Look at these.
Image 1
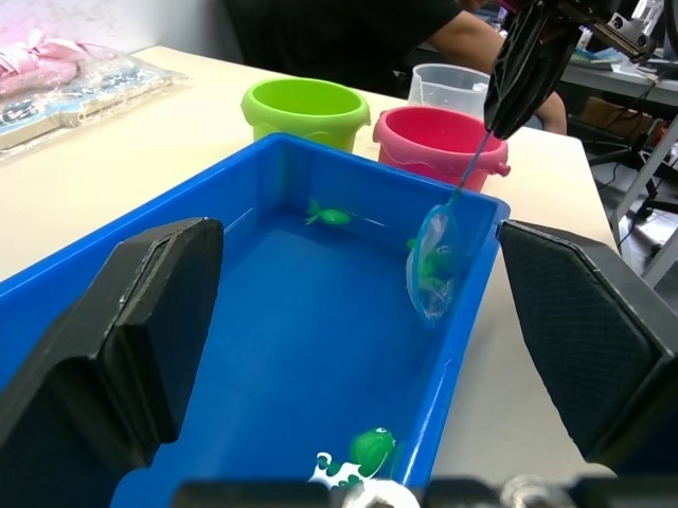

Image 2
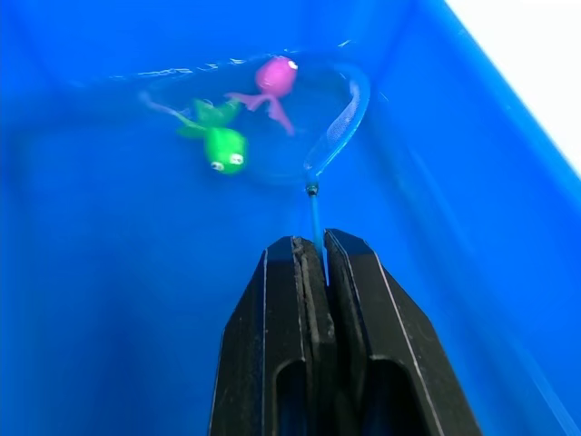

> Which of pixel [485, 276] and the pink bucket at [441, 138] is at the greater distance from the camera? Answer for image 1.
The pink bucket at [441, 138] lies farther out.
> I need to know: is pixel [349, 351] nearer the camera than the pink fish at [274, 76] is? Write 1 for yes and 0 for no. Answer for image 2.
1
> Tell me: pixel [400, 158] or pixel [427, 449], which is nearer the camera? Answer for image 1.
Pixel [427, 449] is nearer the lens.
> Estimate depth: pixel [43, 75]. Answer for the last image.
That's 149 millimeters.
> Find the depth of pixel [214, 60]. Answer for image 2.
Somewhere near 168 millimeters.
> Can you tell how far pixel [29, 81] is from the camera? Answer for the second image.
148 millimeters or so.
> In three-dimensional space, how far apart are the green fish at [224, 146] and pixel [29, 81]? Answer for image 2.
Estimated: 89 millimeters.
